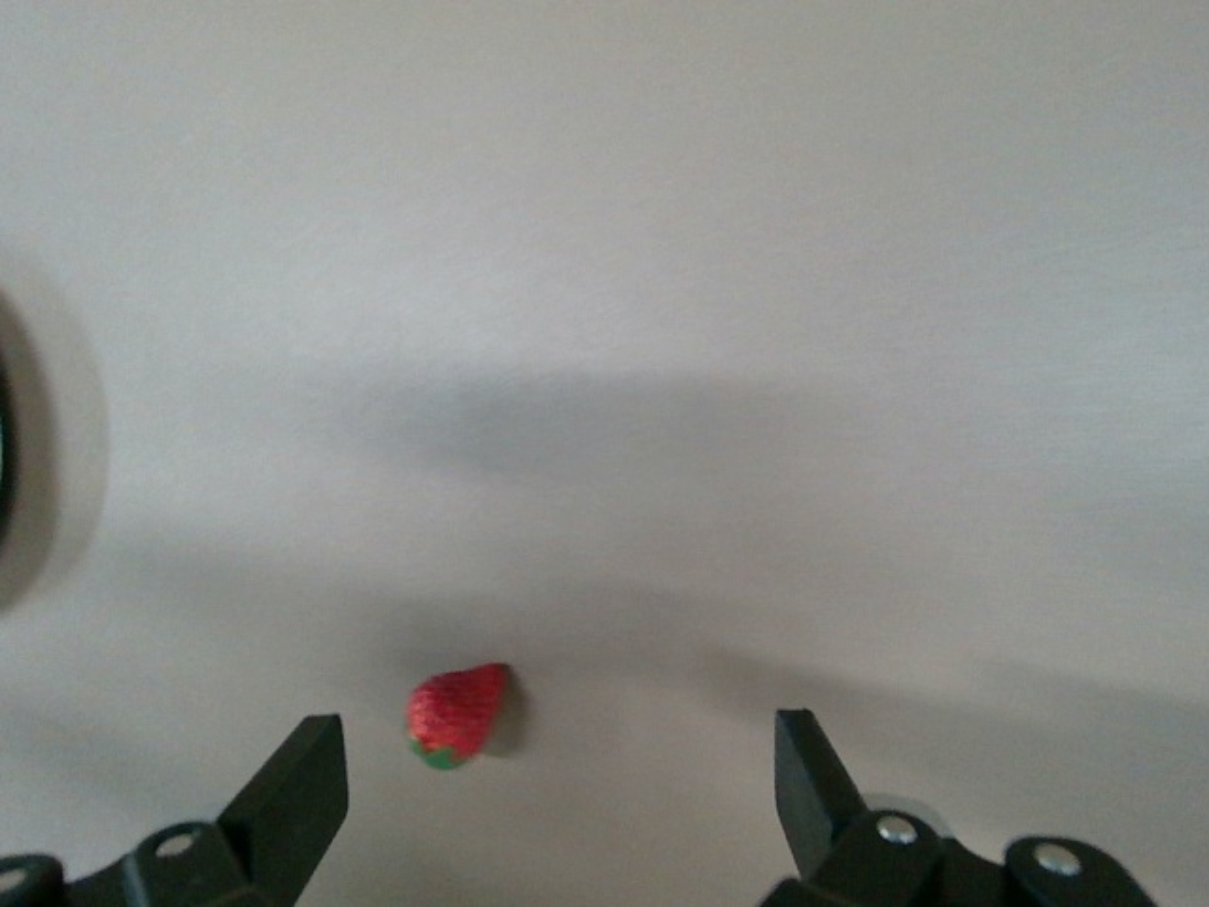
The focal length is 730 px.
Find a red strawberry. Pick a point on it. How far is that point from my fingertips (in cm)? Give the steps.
Where the fingertips would meet: pixel (561, 722), depth ≈ 16.4 cm
Red strawberry: pixel (450, 707), depth ≈ 24.3 cm
Ahead = object depth − fingertip depth = 24.3 − 16.4 = 7.9 cm
Right of the fingertips ≈ -4.2 cm
Down from the fingertips ≈ 2.4 cm
Distance = √(ahead² + right² + down²) = √(7.9² + (-4.2)² + 2.4²) = 9.3 cm
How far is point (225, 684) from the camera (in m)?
0.313
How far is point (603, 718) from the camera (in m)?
0.251
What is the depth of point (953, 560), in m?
0.209
